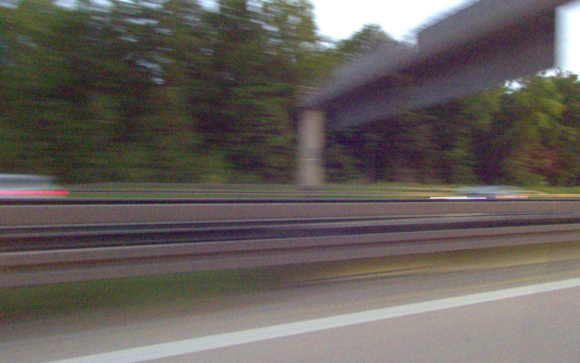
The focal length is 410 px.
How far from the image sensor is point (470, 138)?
2430 inches

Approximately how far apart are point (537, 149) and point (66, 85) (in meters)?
57.8

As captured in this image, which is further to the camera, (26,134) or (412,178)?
(412,178)

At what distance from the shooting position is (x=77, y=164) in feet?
116

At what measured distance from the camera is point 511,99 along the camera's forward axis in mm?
64490

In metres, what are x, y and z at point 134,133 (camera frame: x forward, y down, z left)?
(43.63, -4.63, 15.51)

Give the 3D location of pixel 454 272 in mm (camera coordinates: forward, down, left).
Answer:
(6468, 1428, -2681)

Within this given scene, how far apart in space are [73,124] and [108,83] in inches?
317

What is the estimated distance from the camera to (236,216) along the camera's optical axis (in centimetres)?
510

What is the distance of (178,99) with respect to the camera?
34.8 metres

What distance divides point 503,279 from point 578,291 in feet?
3.30

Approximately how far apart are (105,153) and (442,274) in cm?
3371

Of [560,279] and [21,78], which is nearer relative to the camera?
[560,279]

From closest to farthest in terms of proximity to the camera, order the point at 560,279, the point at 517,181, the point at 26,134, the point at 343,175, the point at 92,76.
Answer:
1. the point at 560,279
2. the point at 26,134
3. the point at 92,76
4. the point at 343,175
5. the point at 517,181

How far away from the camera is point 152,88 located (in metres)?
41.4

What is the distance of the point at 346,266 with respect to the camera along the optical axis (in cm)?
609

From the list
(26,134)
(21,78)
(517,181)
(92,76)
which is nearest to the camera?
(21,78)

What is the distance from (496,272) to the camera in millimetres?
6623

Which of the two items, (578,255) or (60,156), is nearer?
(578,255)

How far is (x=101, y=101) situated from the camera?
34230 millimetres

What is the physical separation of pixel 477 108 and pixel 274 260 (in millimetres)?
59898

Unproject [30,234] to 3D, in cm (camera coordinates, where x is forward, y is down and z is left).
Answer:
(610, 70, 353)

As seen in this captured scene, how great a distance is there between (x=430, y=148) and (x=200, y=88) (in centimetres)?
3011
